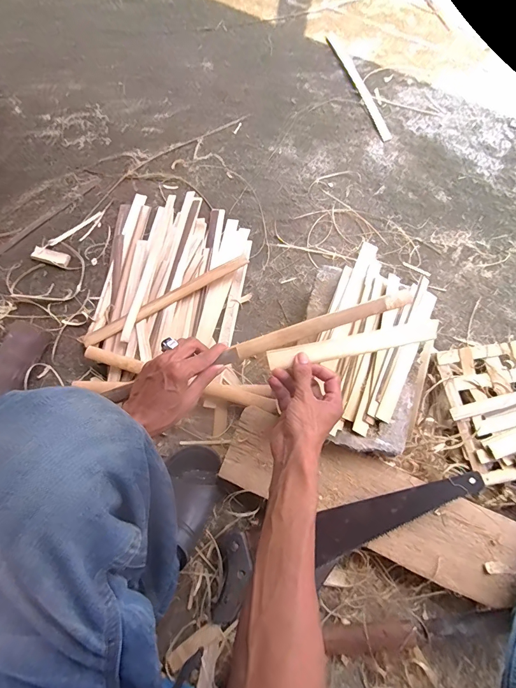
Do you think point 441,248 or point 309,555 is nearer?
point 309,555

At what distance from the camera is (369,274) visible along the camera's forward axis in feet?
1.859

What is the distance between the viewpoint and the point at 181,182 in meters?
0.770

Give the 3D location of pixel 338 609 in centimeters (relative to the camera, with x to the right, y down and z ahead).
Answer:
(12.3, 40.6, 54.3)

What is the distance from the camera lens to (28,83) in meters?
0.839

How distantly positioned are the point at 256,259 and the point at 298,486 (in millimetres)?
481

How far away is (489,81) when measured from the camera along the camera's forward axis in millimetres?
841

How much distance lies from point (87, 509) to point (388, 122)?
939 millimetres

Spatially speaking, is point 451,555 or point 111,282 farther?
point 111,282

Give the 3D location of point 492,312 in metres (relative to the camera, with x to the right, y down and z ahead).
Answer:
(0.454, -0.061, 0.689)

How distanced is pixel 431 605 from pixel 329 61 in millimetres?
1140

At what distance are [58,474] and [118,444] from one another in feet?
0.137

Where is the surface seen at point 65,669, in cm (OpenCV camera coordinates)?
(-13.4, 22.6, 24.7)

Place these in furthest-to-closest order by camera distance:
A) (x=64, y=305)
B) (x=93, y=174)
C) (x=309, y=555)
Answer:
(x=93, y=174), (x=64, y=305), (x=309, y=555)

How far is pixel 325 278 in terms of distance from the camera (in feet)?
1.989

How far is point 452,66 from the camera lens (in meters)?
0.852

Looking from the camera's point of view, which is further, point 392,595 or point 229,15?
point 229,15

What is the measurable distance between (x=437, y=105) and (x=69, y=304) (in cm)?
92.6

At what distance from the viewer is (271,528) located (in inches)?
13.82

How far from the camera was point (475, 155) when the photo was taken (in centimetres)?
78.5

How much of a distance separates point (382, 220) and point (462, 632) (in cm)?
70.7

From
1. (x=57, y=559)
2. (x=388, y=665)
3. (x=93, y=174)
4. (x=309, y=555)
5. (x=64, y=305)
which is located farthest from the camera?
(x=93, y=174)

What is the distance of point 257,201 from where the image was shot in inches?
29.77
